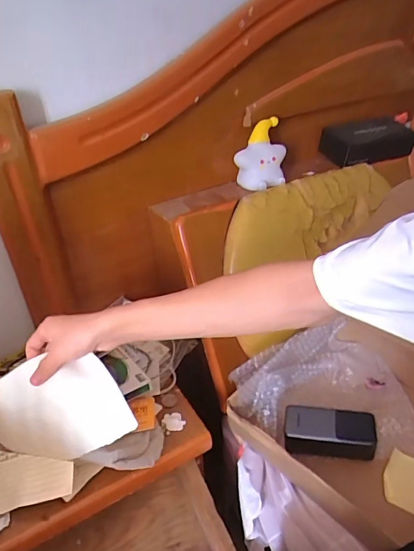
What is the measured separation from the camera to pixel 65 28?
0.528m

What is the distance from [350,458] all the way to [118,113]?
0.650 m

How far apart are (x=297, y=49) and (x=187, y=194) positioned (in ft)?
1.177

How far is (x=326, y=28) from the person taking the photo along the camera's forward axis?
0.842 metres

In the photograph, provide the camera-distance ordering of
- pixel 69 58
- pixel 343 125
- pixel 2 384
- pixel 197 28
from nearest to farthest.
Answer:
pixel 2 384 < pixel 69 58 < pixel 197 28 < pixel 343 125

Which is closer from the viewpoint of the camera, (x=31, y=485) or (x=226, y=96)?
(x=31, y=485)

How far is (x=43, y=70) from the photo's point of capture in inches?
24.31

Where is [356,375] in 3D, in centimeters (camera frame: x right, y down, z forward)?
(26.4, 17.7, 73.8)

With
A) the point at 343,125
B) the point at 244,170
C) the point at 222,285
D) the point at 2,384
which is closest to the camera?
the point at 222,285

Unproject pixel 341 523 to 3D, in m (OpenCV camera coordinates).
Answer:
(0.180, 0.334, 0.562)

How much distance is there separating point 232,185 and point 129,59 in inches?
12.18

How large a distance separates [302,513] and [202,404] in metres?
0.254

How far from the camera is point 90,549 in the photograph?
0.646 metres

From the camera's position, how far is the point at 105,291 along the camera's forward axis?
0.837 metres

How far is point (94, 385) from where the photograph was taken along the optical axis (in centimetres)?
51.0

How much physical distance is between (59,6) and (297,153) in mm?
583

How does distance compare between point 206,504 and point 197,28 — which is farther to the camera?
point 197,28

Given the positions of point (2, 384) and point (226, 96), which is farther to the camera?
point (226, 96)

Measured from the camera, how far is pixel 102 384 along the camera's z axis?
511 millimetres

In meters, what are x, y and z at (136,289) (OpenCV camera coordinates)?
(-0.147, 0.029, 0.871)

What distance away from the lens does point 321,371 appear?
0.746 metres

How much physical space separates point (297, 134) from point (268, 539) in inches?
29.79

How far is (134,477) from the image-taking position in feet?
1.876
